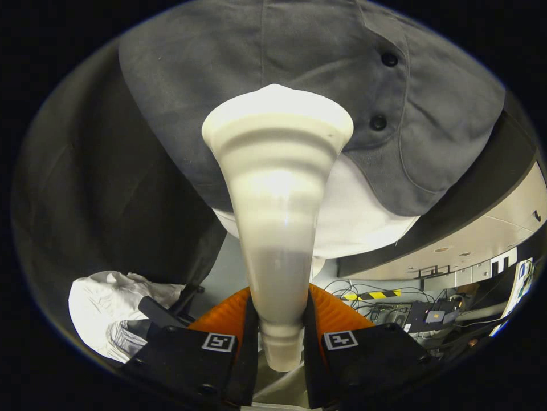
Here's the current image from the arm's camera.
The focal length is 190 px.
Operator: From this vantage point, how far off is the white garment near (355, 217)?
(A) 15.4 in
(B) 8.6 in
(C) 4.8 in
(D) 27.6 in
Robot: B
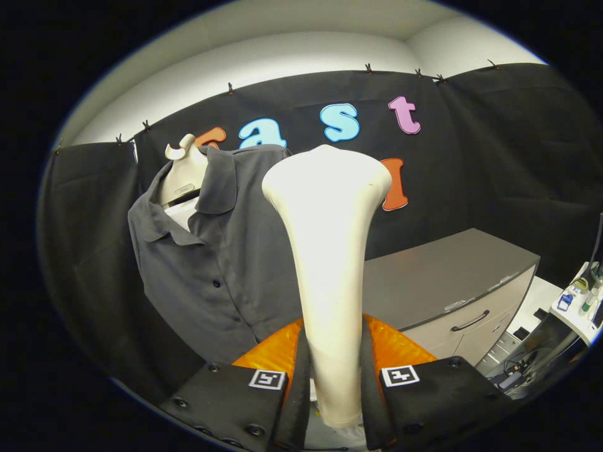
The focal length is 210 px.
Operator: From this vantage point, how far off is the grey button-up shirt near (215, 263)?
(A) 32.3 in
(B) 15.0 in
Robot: B
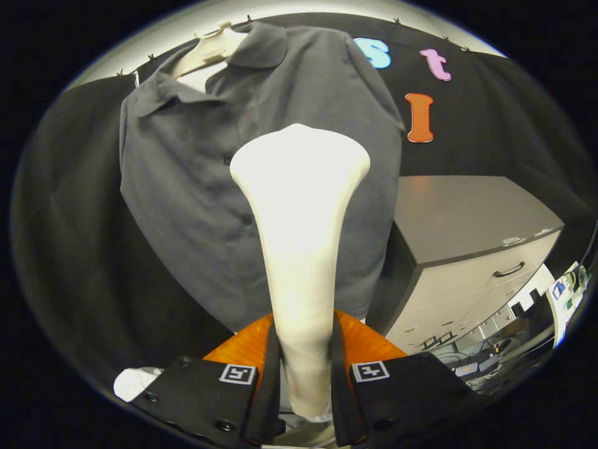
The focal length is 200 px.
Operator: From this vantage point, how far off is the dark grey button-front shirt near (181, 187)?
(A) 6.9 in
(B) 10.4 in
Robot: B
